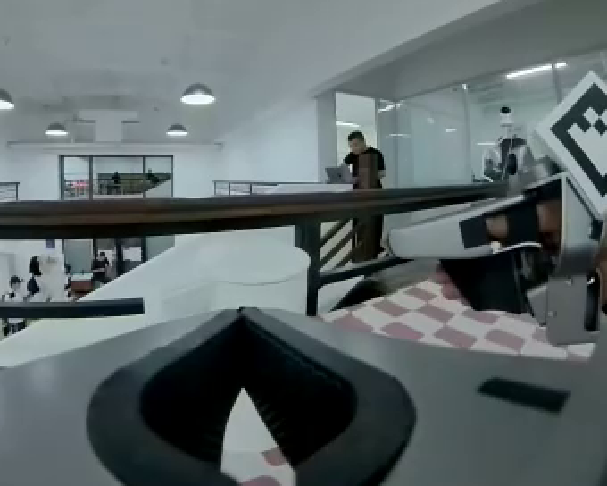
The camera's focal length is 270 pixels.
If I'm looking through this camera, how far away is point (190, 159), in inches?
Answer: 213.2in
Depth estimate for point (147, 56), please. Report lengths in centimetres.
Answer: 317.4cm
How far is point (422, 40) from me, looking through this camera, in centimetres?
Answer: 184.6cm
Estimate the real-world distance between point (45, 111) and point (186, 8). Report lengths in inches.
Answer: 162.3in
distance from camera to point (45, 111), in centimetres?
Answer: 349.6cm
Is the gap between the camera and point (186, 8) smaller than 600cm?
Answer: Yes
